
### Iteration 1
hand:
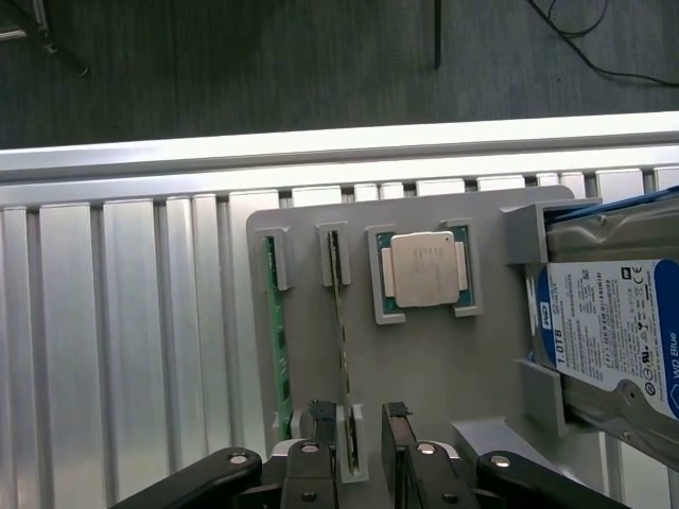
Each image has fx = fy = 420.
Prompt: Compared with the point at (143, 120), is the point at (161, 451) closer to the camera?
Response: yes

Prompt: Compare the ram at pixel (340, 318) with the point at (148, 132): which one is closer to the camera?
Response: That would be the ram at pixel (340, 318).

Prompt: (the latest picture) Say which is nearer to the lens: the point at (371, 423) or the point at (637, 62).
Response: It's the point at (371, 423).

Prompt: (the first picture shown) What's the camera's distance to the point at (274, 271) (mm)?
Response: Around 237 mm.


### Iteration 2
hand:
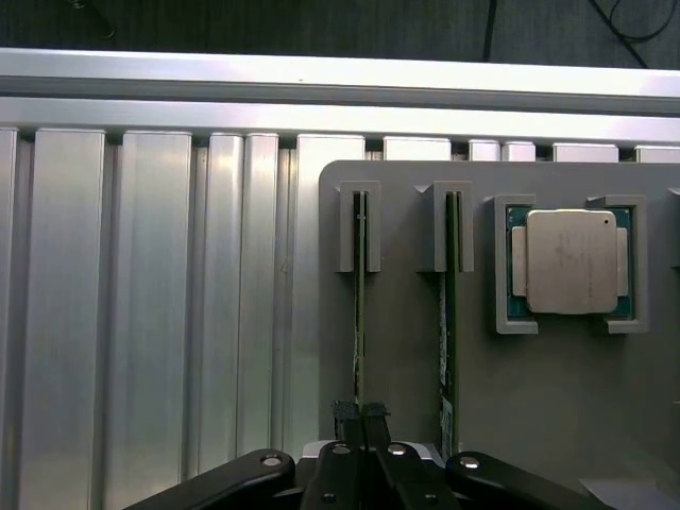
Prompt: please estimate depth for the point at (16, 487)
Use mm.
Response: Maybe 183 mm.

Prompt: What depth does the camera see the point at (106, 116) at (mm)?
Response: Maybe 189 mm.

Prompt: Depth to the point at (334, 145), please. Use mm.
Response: About 191 mm from the camera.

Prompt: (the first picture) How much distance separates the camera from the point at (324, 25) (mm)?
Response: Around 1120 mm.

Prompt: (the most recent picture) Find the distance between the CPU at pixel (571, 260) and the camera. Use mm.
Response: About 170 mm from the camera.

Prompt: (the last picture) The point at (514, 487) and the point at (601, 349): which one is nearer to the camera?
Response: The point at (514, 487), it seems.

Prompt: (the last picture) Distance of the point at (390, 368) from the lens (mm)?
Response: Estimated at 179 mm.

